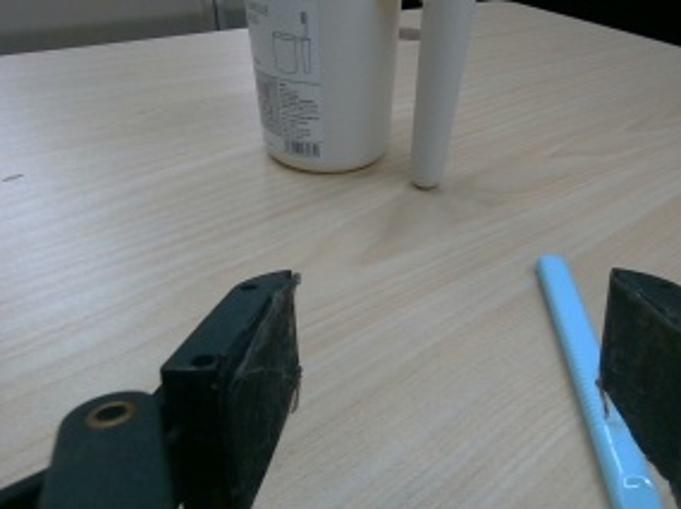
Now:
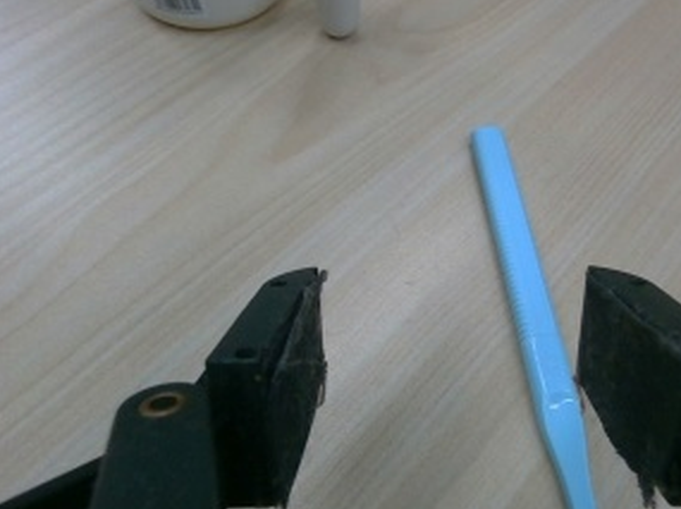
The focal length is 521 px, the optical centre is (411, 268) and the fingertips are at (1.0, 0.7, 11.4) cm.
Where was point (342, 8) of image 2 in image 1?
[430, 165]
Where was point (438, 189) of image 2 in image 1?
[507, 300]
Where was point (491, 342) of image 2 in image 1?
[560, 429]
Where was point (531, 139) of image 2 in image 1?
[590, 273]
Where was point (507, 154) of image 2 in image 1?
[570, 277]
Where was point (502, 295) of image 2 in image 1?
[569, 388]
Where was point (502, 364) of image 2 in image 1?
[573, 451]
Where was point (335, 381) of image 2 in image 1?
[400, 446]
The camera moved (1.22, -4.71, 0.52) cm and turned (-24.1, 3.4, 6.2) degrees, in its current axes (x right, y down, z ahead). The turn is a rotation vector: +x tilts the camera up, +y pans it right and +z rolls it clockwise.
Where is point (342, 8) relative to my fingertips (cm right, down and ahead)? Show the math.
Same point in image 1: (430, 165)
Lens distortion: small
Without the rotation = (430, 165) rotated by (24.1, -3.4, -6.2) degrees = (372, -100)
Disparity in y = -100 - 8 = -108 px
Pixels from centre = -100 - 268 = -368 px
Depth = (focal length * move down - pixels from centre * move ahead) / disparity = (521 * (-4.71) - (-368) * 0.52) / (-108) = (-2453.91 - (-191.36)) / (-108) = -2262.55 / (-108) = 20.9 cm
Right of the camera = (x - centre x) * depth / focal length = (342 - 411) * 20.9 / 521 = -2.8 cm
Down from the camera = (y - centre y) * depth / focal length = (8 - 268) * 20.9 / 521 = -10.4 cm
From the fingertips = (right, down, depth) - fingertips = (-2.8, -10.4, 20.9) - (1.0, 0.7, 11.4) = (-3.8, -11.1, 9.5) cm
Between the fingers? no
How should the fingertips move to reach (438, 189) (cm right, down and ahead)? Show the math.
Same point in image 1: (507, 300)
Lens distortion: small
Without the rotation = (507, 300) rotated by (24.1, -3.4, -6.2) degrees = (471, 64)
Disparity in y = 64 - 189 = -125 px
Pixels from centre = 64 - 268 = -204 px
Depth = (focal length * move down - pixels from centre * move ahead) / disparity = (521 * (-4.71) - (-204) * 0.52) / (-125) = (-2453.91 - (-106.08)) / (-125) = -2347.83 / (-125) = 18.8 cm
Right of the camera = (x - centre x) * depth / focal length = (438 - 411) * 18.8 / 521 = 1.0 cm
Down from the camera = (y - centre y) * depth / focal length = (189 - 268) * 18.8 / 521 = -2.9 cm
From the fingertips = (right, down, depth) - fingertips = (1.0, -2.9, 18.8) - (1.0, 0.7, 11.4) = (0.0, -3.6, 7.4) cm
Between the fingers? no
